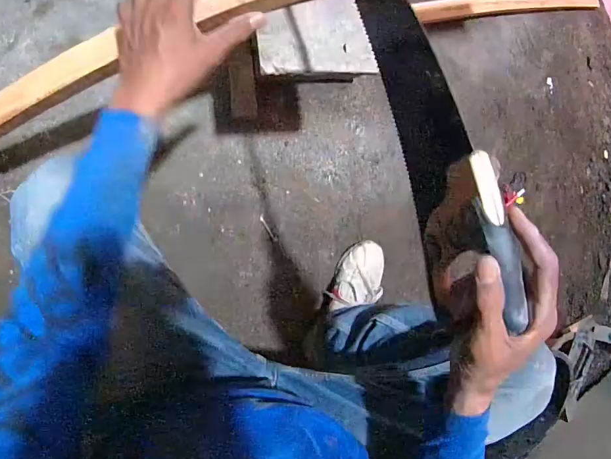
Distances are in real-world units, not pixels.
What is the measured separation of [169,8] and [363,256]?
0.569 metres

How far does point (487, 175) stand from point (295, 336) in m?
0.600

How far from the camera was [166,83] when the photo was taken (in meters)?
0.313

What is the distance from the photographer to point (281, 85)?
0.704 m

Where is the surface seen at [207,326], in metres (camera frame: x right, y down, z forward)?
(-0.117, 0.120, 0.477)

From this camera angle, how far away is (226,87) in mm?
670

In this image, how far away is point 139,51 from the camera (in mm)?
306

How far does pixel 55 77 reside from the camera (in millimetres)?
382

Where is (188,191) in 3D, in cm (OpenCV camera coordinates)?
(-20.7, -6.7, 70.2)

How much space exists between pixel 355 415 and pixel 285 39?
436mm

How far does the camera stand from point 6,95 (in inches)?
14.84

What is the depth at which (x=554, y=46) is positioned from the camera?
974mm

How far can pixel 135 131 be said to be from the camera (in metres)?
0.308

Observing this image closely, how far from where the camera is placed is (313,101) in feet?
2.449

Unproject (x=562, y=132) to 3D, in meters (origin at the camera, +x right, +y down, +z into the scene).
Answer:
(0.765, -0.262, 0.989)

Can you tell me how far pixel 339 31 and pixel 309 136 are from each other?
1.037ft
